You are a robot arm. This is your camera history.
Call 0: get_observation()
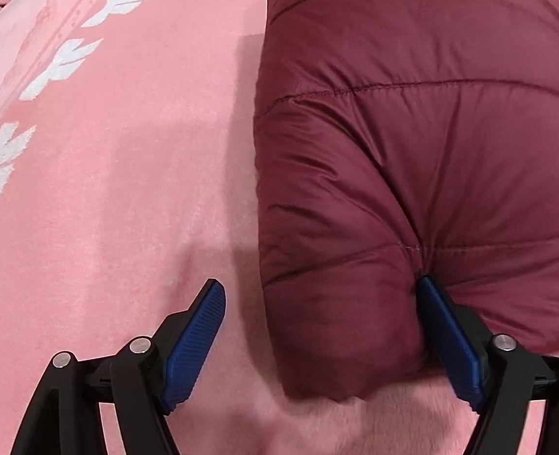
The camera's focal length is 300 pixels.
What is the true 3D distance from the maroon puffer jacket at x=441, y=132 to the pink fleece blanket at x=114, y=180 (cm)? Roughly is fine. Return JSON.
{"estimate_cm": 19}
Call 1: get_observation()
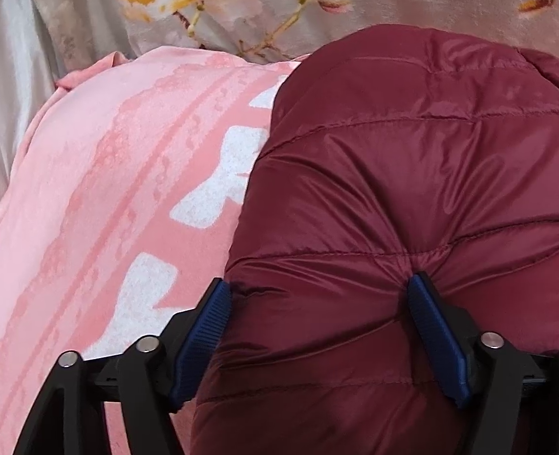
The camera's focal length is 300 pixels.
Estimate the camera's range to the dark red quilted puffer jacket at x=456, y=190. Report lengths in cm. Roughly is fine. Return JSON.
{"estimate_cm": 10}
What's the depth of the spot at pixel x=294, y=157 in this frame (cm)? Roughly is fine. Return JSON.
{"estimate_cm": 13}
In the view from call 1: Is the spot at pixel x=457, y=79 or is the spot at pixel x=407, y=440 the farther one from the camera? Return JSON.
{"estimate": "spot at pixel x=457, y=79"}
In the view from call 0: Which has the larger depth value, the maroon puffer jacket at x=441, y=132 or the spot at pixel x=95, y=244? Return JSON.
{"estimate": "spot at pixel x=95, y=244"}
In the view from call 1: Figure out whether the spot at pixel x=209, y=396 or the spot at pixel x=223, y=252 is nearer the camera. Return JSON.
{"estimate": "spot at pixel x=209, y=396"}
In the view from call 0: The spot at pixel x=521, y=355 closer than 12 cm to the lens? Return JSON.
{"estimate": true}
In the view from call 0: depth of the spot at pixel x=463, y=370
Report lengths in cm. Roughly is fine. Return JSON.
{"estimate_cm": 7}
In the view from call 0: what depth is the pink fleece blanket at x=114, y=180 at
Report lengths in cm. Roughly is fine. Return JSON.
{"estimate_cm": 18}
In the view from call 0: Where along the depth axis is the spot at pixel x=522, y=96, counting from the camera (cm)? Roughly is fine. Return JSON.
{"estimate_cm": 8}
